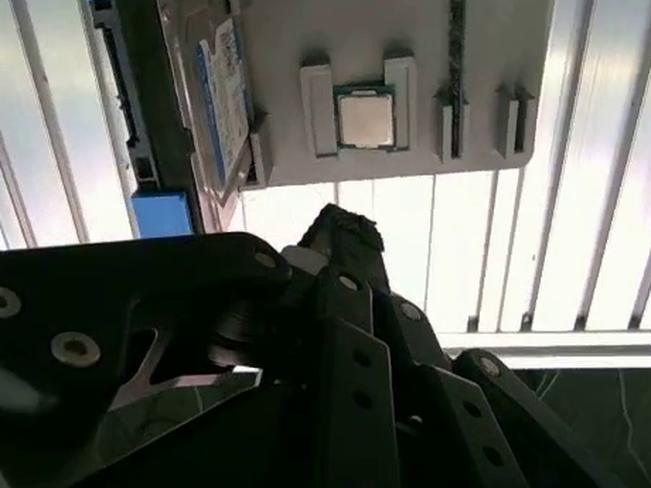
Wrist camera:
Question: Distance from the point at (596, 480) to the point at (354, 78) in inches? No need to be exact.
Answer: Around 11 inches.

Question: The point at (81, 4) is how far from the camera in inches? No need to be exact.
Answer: It's 13 inches away.

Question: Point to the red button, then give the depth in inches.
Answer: I can't tell, because I don't see any red button.

